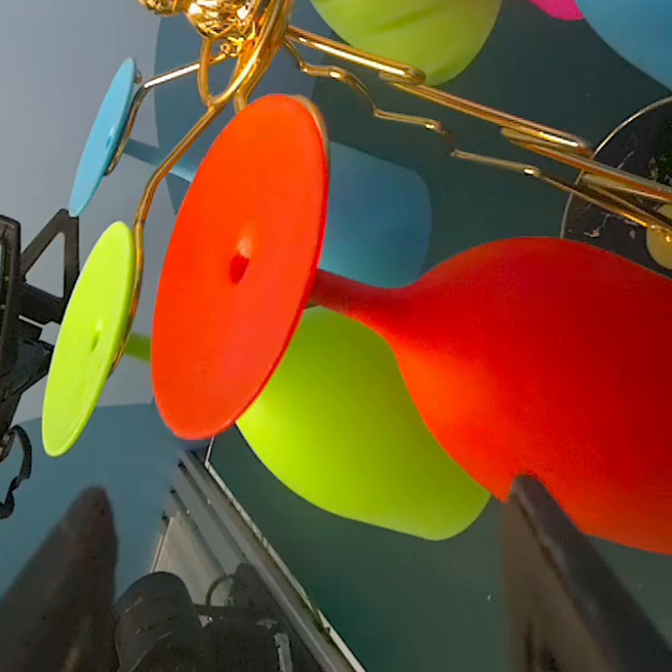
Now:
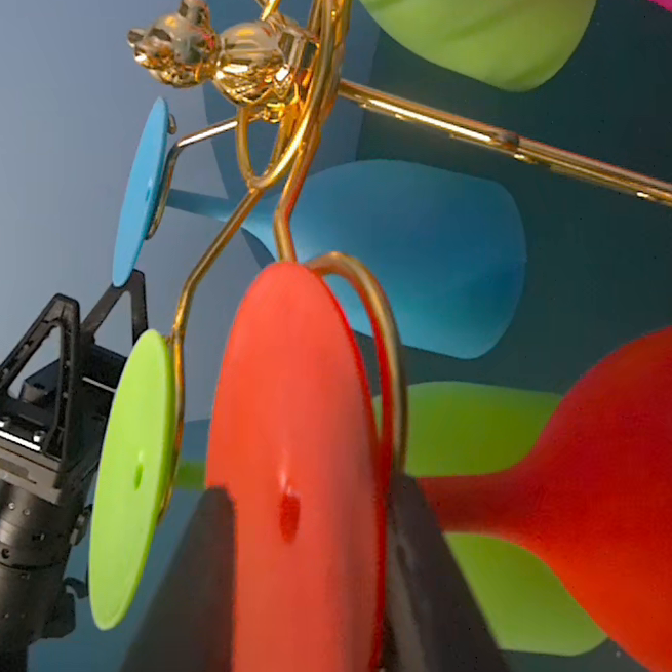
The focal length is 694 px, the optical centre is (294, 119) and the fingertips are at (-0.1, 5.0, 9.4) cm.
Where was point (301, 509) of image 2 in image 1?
[248, 262]
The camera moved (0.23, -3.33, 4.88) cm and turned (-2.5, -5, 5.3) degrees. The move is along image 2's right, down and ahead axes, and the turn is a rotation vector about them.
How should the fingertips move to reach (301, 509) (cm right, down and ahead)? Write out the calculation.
In image 1: (248, 262)
Lens distortion: small
Without the rotation = (248, 262) rotated by (2.5, 5, -5.3) degrees = (321, 231)
Disparity in y = 231 − 509 = -278 px
Pixels from centre = 231 − 119 = 112 px
Depth = (focal length × move down − pixels from centre × move ahead) / disparity = (694 × (-3.33) − 112 × 4.88) / (-278) = (-2311.02 − 546.56) / (-278) = -2857.58 / (-278) = 10.3 cm
Right of the camera ≈ 0.1 cm
Down from the camera ≈ 5.4 cm
Offset = (right, down, depth) − fingertips = (0.1, 5.4, 10.3) − (-0.1, 5.0, 9.4) = (0.2, 0.4, 0.9) cm
Between the fingers? maybe
